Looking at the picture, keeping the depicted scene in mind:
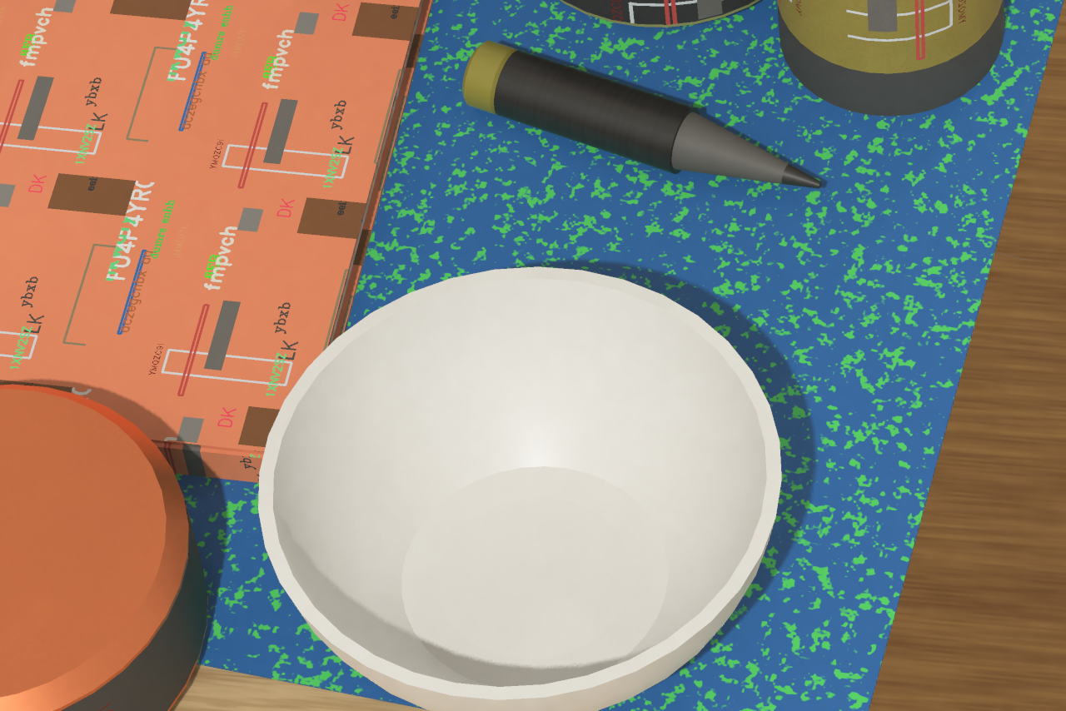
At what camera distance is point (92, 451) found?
2.981 ft

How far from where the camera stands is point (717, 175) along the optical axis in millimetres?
982

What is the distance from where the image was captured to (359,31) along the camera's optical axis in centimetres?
100.2

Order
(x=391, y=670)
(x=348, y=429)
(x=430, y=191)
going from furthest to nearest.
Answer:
1. (x=430, y=191)
2. (x=348, y=429)
3. (x=391, y=670)

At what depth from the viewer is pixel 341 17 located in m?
1.00

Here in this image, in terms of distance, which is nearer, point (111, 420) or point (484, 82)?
point (111, 420)

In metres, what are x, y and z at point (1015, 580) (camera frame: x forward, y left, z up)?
(1.680, -0.184, -0.086)

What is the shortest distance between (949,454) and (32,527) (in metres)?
0.86

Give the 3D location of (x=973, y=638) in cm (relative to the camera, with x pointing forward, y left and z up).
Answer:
(166.7, -16.7, -10.7)

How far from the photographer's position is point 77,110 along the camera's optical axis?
996mm

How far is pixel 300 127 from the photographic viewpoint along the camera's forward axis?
38.86 inches

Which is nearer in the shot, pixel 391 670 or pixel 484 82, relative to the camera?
pixel 391 670

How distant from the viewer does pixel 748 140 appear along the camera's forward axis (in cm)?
98.7

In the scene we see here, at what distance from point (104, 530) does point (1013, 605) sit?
2.707ft

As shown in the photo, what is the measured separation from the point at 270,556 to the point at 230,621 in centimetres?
4.6

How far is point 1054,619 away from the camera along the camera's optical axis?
1.67m

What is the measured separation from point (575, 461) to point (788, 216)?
82mm

